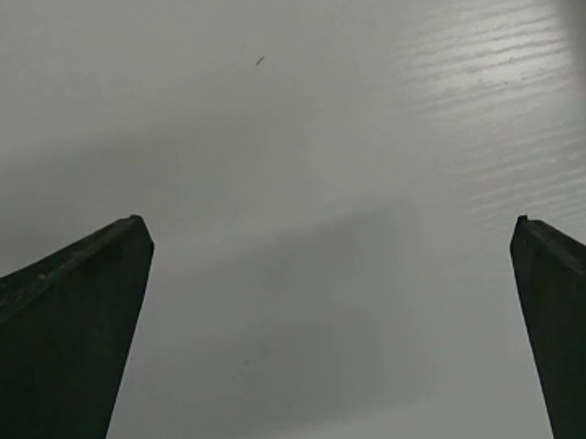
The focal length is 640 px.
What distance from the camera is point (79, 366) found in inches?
4.77

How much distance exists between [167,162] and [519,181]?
0.132m

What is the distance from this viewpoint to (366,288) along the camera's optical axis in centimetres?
24.5

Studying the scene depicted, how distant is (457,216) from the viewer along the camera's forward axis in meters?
0.237

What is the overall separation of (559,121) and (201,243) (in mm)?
142

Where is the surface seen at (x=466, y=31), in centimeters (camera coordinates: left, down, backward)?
(-6.4, -6.9, -22.6)

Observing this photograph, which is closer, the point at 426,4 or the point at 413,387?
the point at 426,4

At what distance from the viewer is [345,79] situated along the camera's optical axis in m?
0.232

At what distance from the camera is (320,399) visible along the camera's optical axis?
9.97 inches

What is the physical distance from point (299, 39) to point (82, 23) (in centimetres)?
8.0

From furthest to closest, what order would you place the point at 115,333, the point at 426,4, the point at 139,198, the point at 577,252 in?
the point at 139,198 > the point at 426,4 > the point at 115,333 > the point at 577,252

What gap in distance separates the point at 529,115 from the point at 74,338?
178mm

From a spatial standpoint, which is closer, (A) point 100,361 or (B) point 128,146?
(A) point 100,361

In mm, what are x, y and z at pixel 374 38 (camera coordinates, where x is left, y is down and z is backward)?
(-30, -67, -229)

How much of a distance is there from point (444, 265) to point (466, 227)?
1.6 cm

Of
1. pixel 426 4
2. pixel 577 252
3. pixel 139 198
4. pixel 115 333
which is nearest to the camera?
pixel 577 252

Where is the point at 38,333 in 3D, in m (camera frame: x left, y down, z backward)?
(0.039, 0.017, -0.106)

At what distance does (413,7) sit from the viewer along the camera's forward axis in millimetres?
226

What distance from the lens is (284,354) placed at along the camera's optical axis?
9.90 inches

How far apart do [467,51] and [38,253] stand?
0.177 m

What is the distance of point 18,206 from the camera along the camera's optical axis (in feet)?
0.819

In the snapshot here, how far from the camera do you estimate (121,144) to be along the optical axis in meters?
0.243
